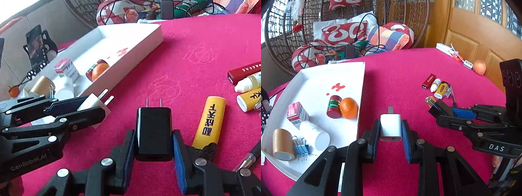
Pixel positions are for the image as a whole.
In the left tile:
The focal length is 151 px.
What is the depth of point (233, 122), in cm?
14.6
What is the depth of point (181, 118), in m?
0.171
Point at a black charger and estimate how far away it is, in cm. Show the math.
Position in the image: (154, 132)
Edge pixels: (136, 134), (171, 134)
Apparent size = 171 − 136 = 35 px
Physical size ≈ 2.7 cm
Depth = focal length × physical size ÷ apparent size = 151 × 2.7 ÷ 35 = 11.6 cm
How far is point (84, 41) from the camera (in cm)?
40.4
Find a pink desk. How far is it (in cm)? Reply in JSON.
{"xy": [204, 46], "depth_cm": 26.0}
